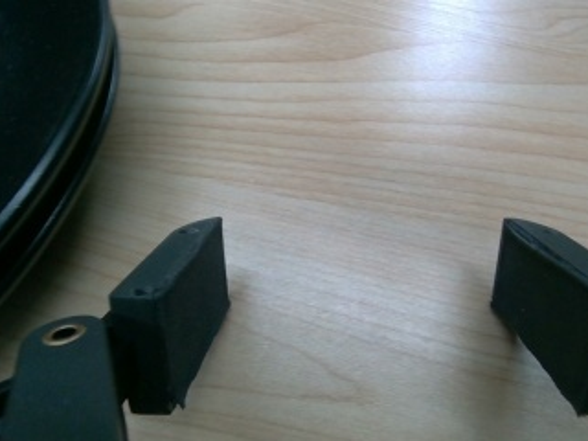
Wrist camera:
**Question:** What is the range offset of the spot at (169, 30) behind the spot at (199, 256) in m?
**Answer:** The spot at (169, 30) is 0.090 m farther back.

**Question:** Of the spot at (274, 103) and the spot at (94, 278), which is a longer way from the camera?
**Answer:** Looks like the spot at (274, 103).

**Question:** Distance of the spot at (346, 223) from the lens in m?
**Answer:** About 0.116 m.

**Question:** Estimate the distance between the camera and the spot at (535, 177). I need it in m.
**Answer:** 0.119 m, roughly.

